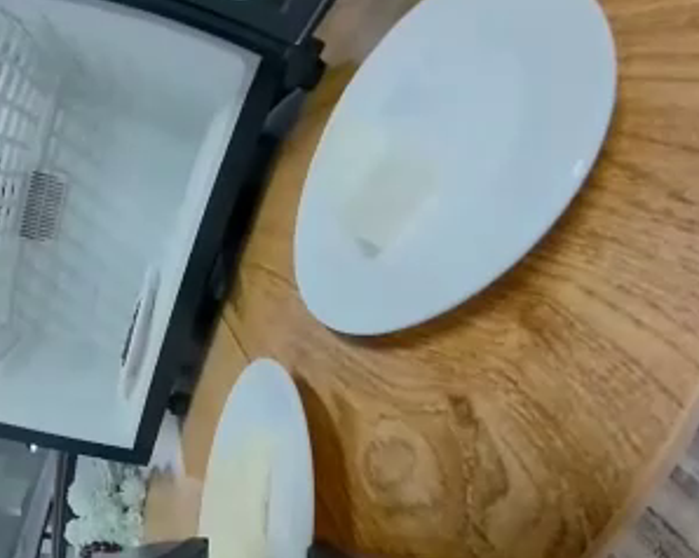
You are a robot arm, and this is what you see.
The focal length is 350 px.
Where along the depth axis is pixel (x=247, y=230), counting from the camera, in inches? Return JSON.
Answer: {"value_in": 12.6}
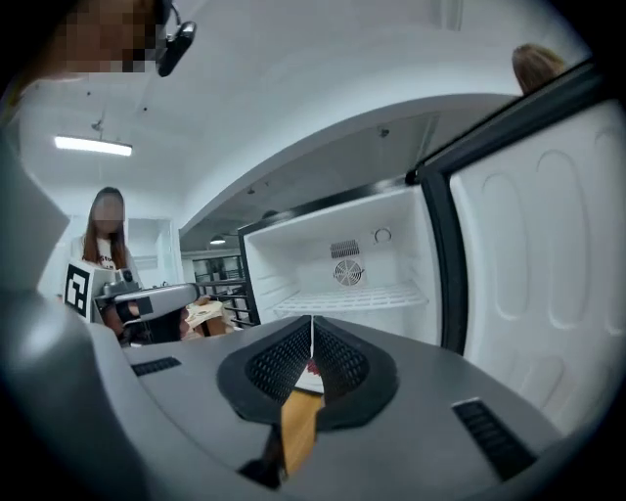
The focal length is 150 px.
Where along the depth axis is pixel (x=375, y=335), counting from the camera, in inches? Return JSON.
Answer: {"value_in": 2.9}
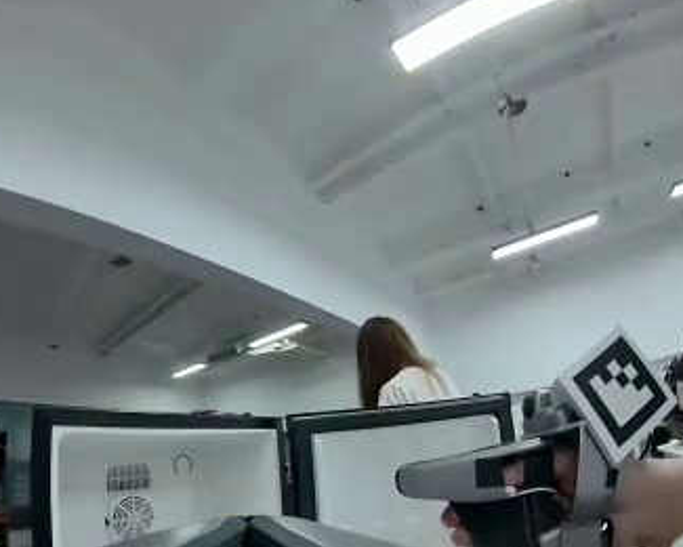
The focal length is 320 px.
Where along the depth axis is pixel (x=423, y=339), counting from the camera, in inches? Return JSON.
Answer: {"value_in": 187.2}
